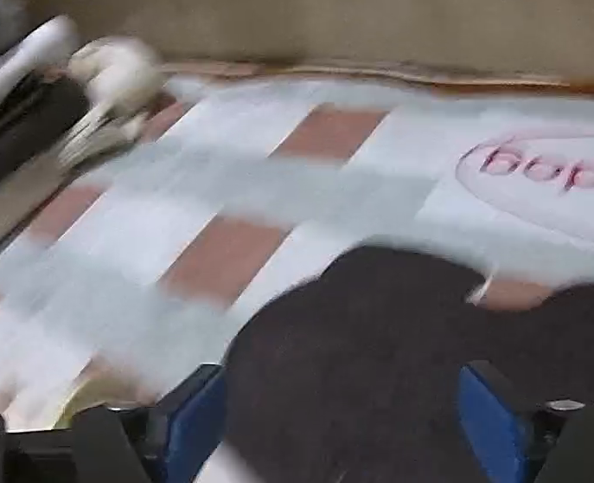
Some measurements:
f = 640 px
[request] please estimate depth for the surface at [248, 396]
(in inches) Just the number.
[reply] 11.8
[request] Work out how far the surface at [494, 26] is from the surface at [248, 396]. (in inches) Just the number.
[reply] 12.7
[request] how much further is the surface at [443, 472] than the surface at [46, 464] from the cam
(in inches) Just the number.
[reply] 5.8
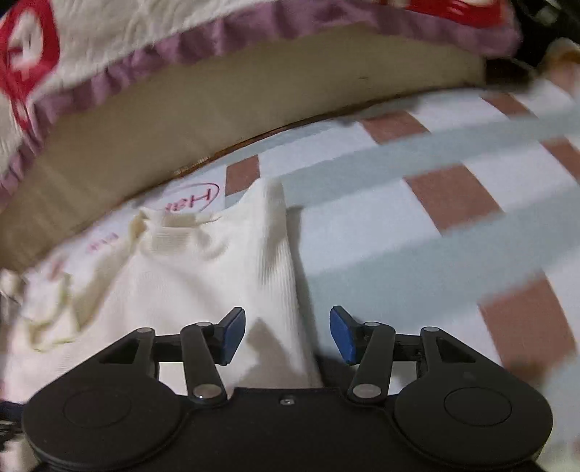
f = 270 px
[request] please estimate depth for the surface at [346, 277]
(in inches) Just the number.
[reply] 8.2
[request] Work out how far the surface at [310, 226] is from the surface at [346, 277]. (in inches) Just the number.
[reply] 2.6
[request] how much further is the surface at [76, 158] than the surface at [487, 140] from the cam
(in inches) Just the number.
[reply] 2.7
